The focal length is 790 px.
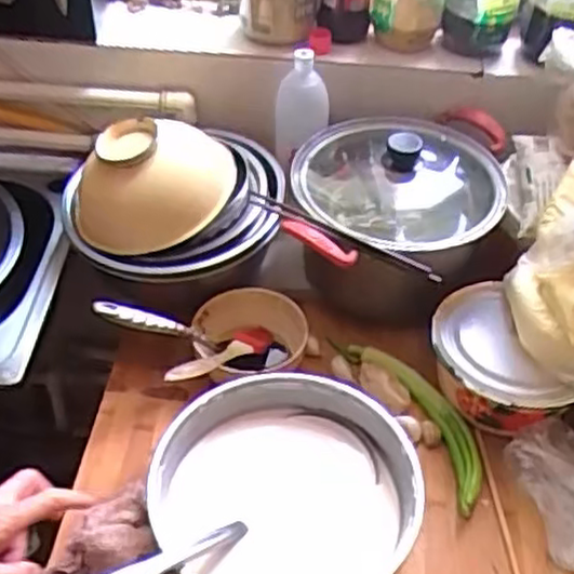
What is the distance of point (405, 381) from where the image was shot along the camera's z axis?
839 mm

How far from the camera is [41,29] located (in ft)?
2.923

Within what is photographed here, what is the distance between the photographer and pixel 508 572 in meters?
0.688

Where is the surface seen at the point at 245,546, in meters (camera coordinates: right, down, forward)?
(-0.034, 0.216, 0.659)

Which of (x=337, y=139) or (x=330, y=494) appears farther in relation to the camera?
(x=337, y=139)

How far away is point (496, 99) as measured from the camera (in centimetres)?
98.2

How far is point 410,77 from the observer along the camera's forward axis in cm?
93.9

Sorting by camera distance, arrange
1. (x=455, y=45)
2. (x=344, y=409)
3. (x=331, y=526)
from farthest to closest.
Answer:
(x=455, y=45) → (x=344, y=409) → (x=331, y=526)

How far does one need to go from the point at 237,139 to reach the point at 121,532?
0.461 meters

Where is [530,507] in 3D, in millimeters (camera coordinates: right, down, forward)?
(224, 203, 724)

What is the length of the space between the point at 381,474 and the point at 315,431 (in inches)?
3.12

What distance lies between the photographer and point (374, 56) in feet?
3.163

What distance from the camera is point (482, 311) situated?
81.5 centimetres

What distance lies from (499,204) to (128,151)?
0.393 m

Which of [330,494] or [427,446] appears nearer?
[330,494]

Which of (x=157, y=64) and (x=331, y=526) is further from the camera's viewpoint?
(x=157, y=64)

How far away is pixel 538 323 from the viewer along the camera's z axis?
0.754 metres

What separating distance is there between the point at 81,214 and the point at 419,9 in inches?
18.00

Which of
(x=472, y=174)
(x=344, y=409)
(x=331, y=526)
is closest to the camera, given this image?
(x=331, y=526)

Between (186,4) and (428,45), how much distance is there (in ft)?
1.002

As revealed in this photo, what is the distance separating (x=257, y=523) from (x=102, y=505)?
14.4 centimetres

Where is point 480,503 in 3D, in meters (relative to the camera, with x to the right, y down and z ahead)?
(0.181, 0.202, 0.736)

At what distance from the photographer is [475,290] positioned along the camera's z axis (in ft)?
2.748
